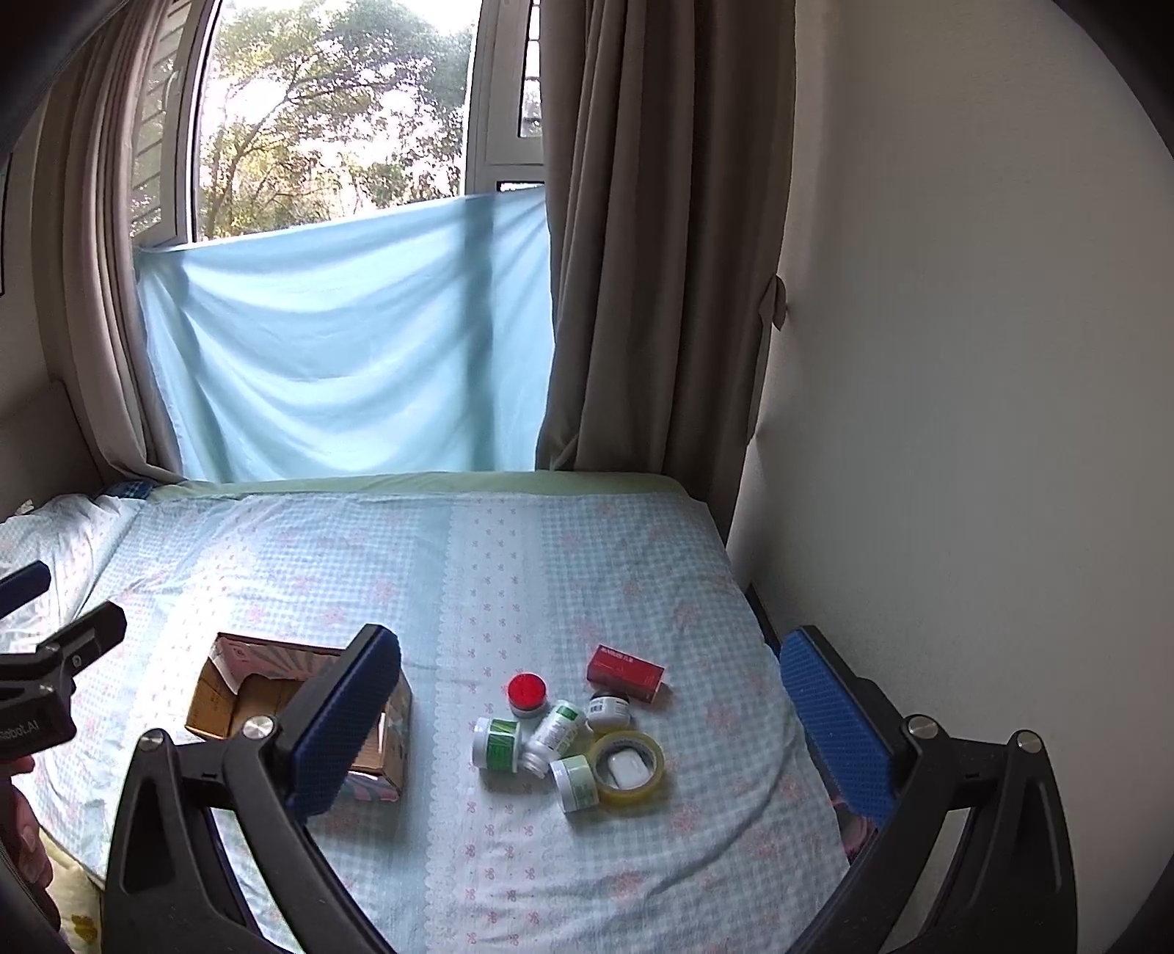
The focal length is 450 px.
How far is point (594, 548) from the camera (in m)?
0.835
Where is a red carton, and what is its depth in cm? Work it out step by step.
Position in the image: (626, 672)
Endpoints: (588, 662), (660, 686)
Size in the image = √((660 - 588)² + (686 - 662)²) = 76 px
Real size ≈ 10.4 cm
Depth = focal length · real size / size in the image = 450 · 10.4 / 76 = 61.6 cm
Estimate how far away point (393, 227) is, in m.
0.840
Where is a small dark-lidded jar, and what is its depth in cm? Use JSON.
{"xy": [610, 709], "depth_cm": 53.2}
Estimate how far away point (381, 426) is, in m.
1.136
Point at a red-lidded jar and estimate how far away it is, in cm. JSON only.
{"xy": [527, 692], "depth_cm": 56.2}
